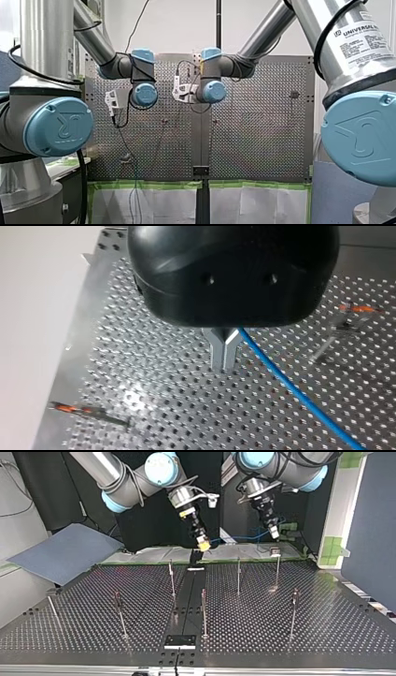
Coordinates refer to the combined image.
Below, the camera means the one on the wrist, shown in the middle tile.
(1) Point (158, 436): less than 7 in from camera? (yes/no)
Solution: No.
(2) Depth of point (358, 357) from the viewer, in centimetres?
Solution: Depth: 43.5 cm.
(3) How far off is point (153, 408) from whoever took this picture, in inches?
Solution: It's roughly 17.1 in from the lens.
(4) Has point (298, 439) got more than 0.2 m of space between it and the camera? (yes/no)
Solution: Yes.
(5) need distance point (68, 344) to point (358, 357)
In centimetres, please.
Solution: Around 46.8 cm.
